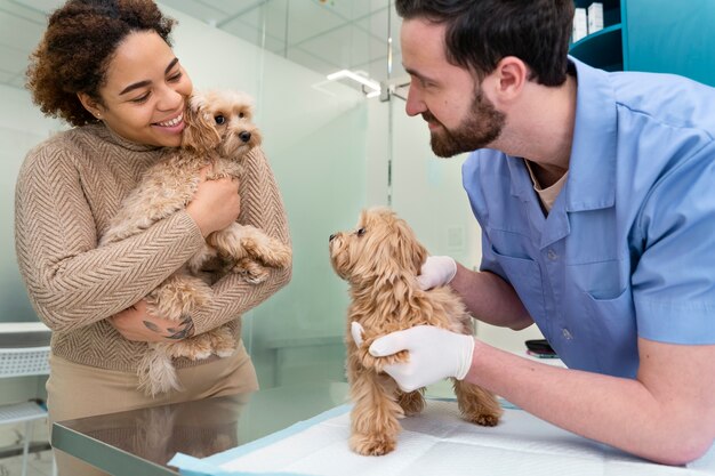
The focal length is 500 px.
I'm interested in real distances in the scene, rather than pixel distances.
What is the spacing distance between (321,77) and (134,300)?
9.05ft

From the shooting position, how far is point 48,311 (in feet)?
3.36

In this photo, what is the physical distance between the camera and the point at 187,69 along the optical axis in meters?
2.82

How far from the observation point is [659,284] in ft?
2.80

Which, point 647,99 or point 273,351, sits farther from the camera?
point 273,351

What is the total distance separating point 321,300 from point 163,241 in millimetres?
2448

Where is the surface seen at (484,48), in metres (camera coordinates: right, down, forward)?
(0.26, -0.38, 1.02)

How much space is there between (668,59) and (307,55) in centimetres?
214

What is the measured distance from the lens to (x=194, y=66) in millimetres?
2842

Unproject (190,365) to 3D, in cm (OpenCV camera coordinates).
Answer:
(-43, 33, 131)

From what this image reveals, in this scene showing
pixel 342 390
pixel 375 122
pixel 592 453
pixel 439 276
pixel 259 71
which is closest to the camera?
pixel 592 453

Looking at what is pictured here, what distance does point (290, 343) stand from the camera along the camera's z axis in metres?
3.30

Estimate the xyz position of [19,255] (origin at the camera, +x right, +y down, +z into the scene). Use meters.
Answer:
(-0.73, 0.04, 1.09)

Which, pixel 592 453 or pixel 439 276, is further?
pixel 439 276

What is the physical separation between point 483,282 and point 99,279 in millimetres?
941

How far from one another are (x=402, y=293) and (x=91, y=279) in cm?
63

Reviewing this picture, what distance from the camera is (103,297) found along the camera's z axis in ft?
3.38

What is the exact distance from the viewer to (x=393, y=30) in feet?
14.3

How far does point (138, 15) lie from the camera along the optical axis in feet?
3.95

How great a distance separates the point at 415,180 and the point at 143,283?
350cm

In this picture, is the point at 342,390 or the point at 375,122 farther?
the point at 375,122

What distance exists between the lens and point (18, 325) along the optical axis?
2.89 meters

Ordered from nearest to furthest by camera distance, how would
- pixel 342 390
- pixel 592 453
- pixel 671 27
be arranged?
1. pixel 592 453
2. pixel 342 390
3. pixel 671 27
